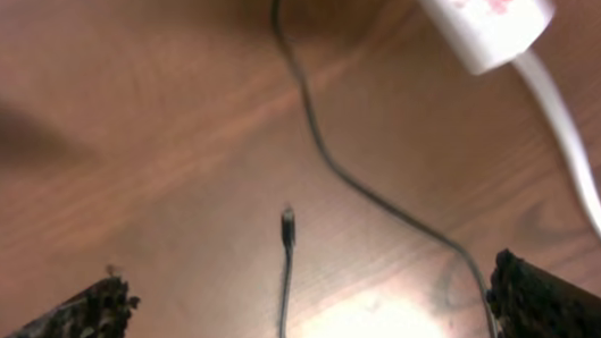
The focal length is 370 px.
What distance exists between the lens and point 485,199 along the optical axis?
0.32 meters

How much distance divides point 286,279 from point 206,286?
2.80 inches

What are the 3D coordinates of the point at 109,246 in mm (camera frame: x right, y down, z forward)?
(-169, 69, 322)

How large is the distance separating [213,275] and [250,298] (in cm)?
3.9

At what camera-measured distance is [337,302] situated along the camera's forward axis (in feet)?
1.05

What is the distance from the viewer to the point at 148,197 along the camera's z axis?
12.61 inches

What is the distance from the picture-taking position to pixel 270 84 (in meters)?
0.32

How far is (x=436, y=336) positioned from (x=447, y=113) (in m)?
0.19

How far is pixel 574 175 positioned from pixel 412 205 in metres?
0.14

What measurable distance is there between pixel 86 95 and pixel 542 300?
13.84 inches

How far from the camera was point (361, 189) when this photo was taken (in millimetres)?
317

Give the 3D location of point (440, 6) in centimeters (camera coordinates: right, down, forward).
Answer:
(11.6, -13.5, 30.3)

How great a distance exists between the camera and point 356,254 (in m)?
0.32

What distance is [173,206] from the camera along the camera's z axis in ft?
1.05

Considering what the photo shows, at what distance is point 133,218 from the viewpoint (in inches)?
12.65

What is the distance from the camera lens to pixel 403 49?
0.31m

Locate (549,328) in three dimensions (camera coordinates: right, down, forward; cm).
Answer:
(5.0, 3.2, 7.4)

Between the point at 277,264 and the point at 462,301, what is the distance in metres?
0.16
